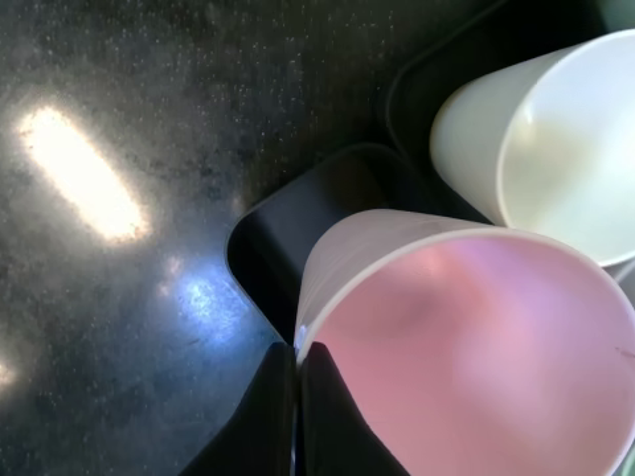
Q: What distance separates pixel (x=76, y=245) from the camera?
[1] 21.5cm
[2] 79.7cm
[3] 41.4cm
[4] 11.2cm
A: 1
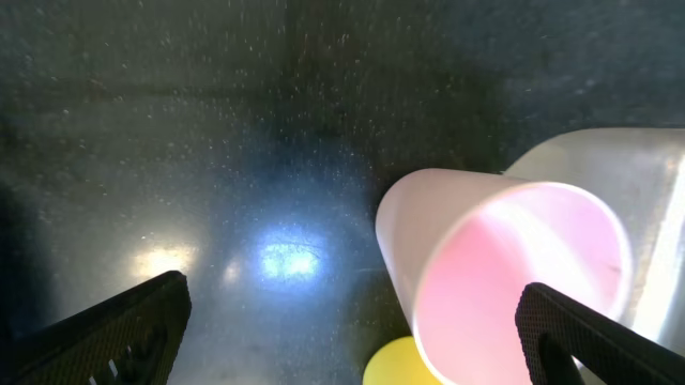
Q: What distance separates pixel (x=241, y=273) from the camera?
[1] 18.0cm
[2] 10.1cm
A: 1
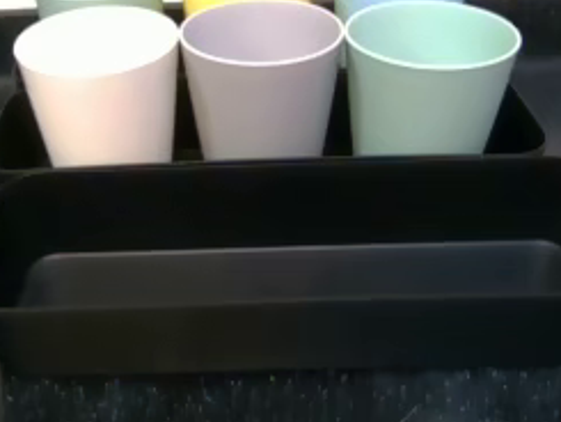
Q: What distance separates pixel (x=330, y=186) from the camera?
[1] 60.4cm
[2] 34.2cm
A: 2
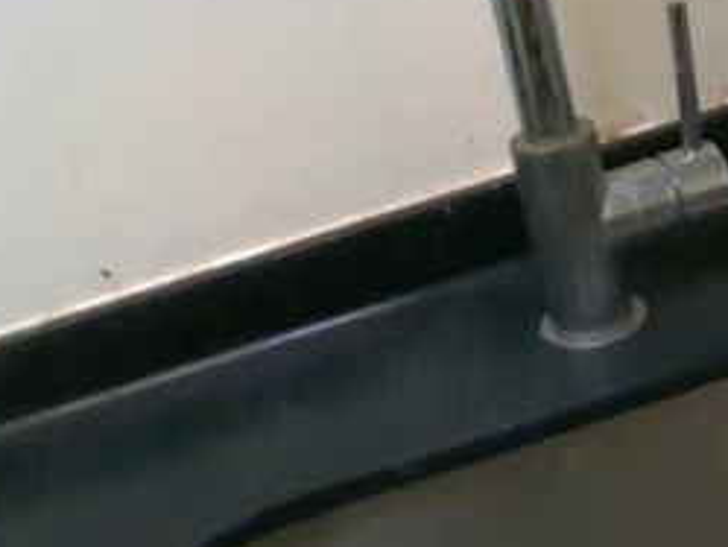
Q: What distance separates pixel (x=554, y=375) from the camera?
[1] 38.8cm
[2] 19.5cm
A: 1
